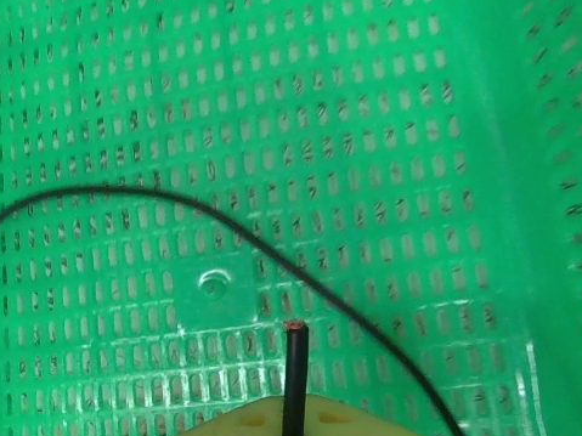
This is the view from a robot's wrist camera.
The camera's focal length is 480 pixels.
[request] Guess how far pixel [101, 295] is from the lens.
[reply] 16.3 centimetres.
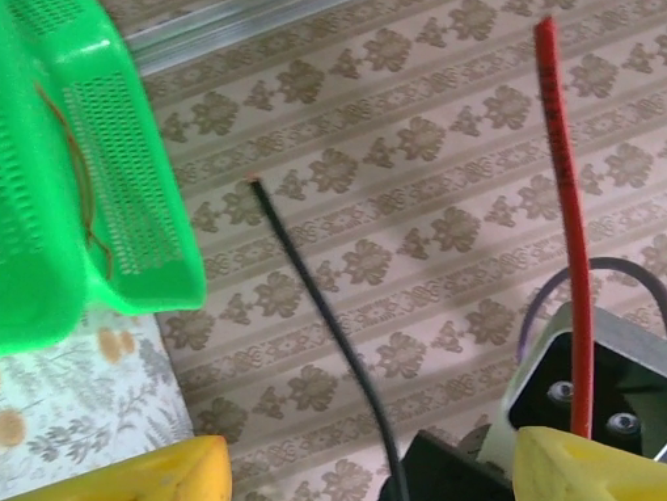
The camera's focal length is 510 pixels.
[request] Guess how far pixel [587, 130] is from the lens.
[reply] 72.6 centimetres.
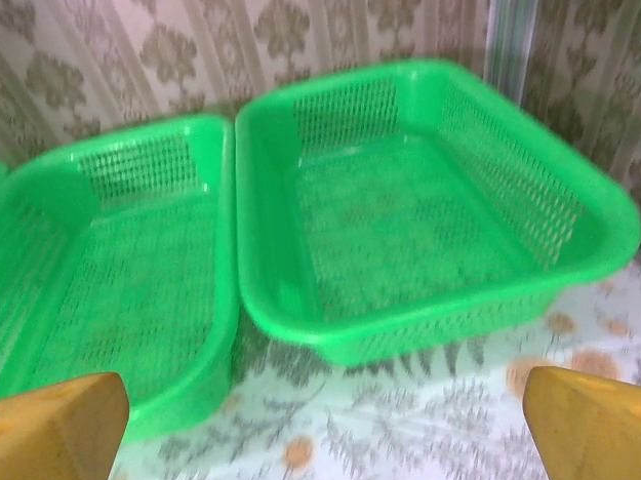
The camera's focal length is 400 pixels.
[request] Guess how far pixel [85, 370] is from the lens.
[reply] 34.8 centimetres.
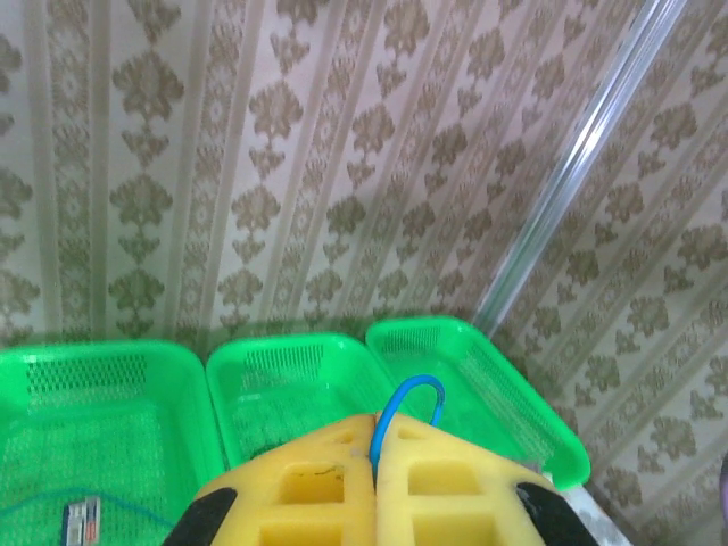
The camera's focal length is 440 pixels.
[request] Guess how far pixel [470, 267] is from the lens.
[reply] 89.7 centimetres.
